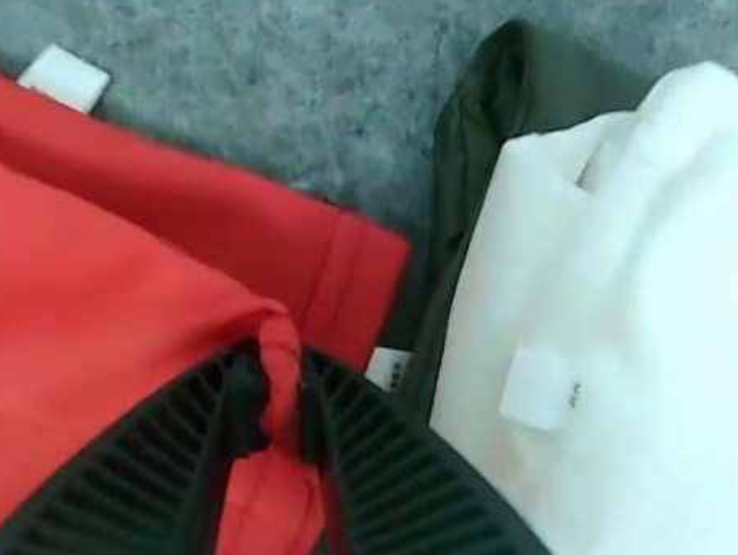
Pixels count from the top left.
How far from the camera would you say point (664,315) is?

13.1 centimeters

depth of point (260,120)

16.6 centimeters

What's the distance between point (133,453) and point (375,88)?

10.6 centimeters

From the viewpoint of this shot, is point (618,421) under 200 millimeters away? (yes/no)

yes

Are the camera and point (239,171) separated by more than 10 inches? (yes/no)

no

